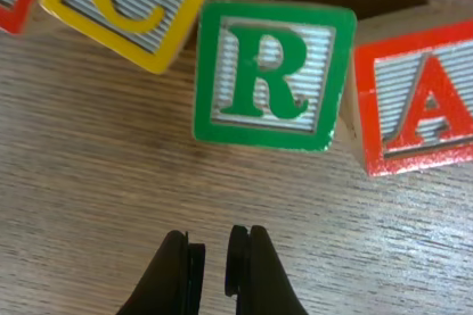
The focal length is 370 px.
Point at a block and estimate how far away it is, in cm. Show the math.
Location: (276, 44)
Edges: (198, 67), (344, 81)
Size in the image = sqrt((344 - 198)^2 + (81 - 67)^2) = 147 px
Real size ≈ 3.0 cm
Depth = focal length * real size / size in the image = 370 * 3.0 / 147 = 7.6 cm
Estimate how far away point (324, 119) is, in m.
0.079
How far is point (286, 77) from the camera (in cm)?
7.7
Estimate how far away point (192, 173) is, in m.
0.119
